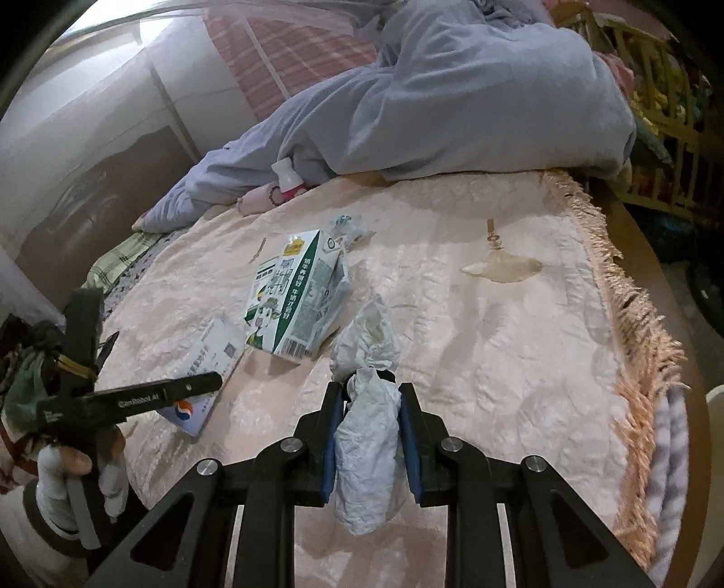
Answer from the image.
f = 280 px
Along the viewing direction, how far away is point x=429, y=312 in millimetres? Answer: 212
How much more distant from the viewpoint is point x=428, y=225 than point x=493, y=435 in millimetres? Answer: 167
Answer this for the image: point x=335, y=409 closer to the camera than point x=531, y=247? Answer yes or no. Answer: Yes
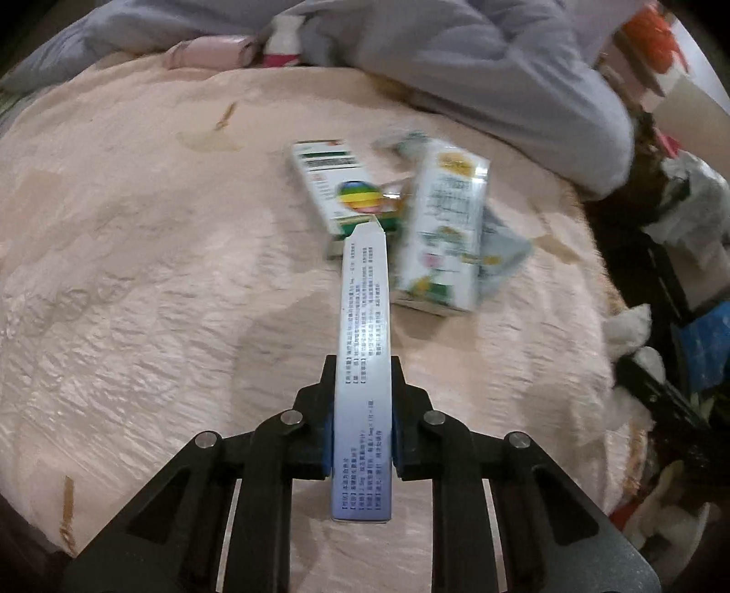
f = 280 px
Along the viewing direction, how far away is point x=321, y=297 in millimetres? Answer: 165
How much more distant from the viewpoint is point x=268, y=145 than point x=429, y=425 in millimetres? Answer: 152
Answer this for the image: point x=350, y=276 closer to the camera than point x=278, y=350? Answer yes or no. Answer: Yes
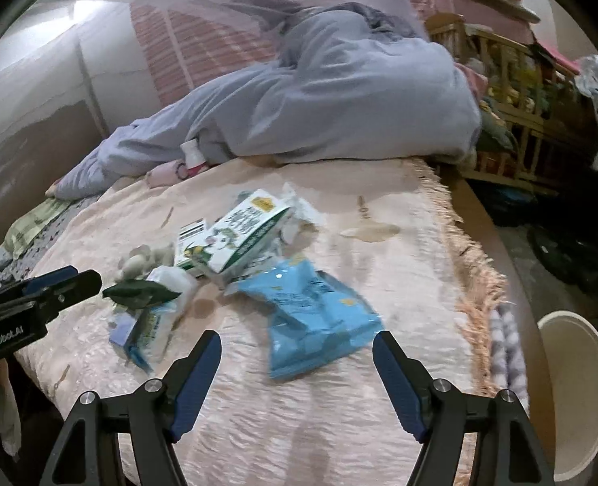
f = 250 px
Along the viewing direction, how far away is point x=435, y=445 in millimetres? Answer: 42
How much more distant from the viewpoint is point x=248, y=112 than point x=378, y=464 in millimetres? Answer: 292
Answer this for the image: point x=177, y=449 closer to the camera than point x=352, y=284? Answer yes or no. Answer: Yes
